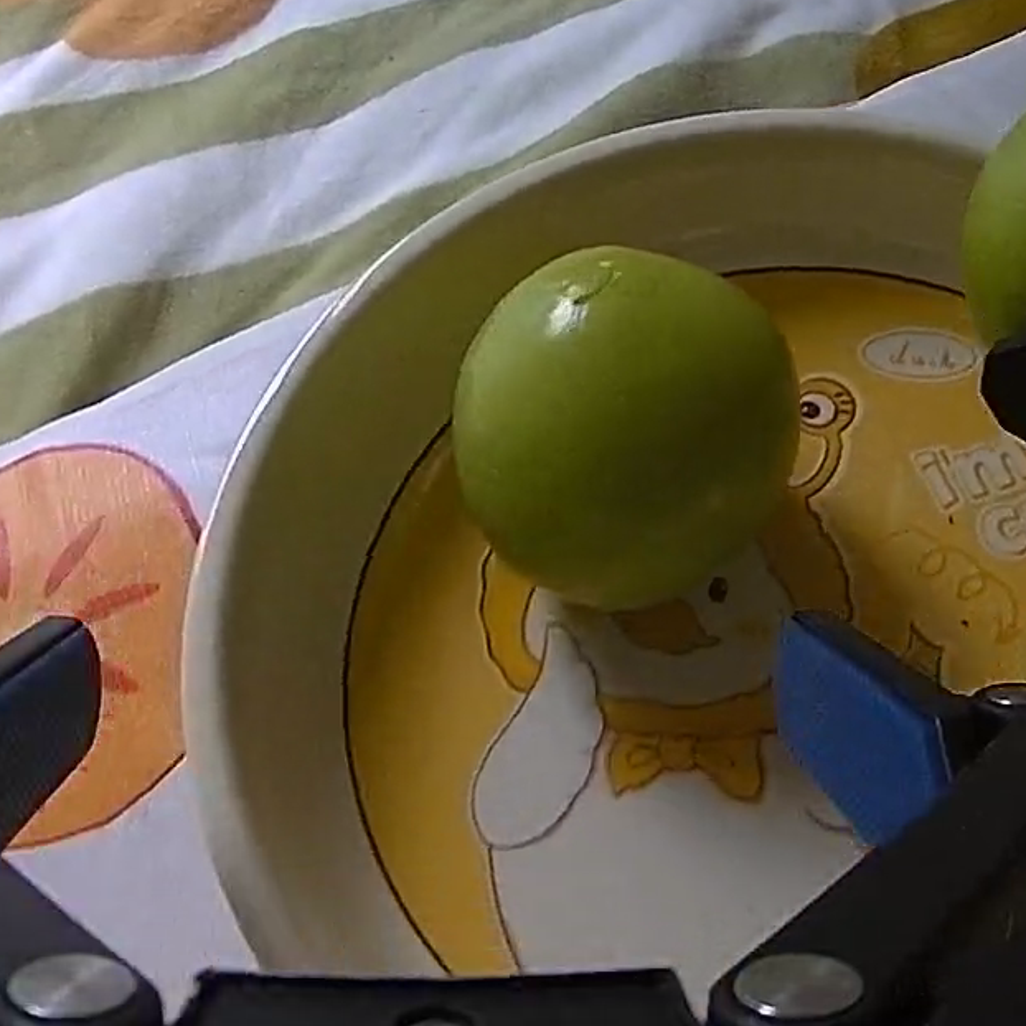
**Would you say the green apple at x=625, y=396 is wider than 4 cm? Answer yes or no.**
Yes

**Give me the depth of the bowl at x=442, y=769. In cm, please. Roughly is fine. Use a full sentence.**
The depth of the bowl at x=442, y=769 is 19 cm.

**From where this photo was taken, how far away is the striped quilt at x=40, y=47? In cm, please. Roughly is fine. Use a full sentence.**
The distance from the camera to the striped quilt at x=40, y=47 is 63 cm.

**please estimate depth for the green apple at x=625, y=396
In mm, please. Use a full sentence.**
The green apple at x=625, y=396 has a depth from the camera of 179 mm.

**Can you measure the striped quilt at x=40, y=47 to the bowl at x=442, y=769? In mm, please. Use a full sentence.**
A string stretched from the striped quilt at x=40, y=47 to the bowl at x=442, y=769 would measure 544 mm.

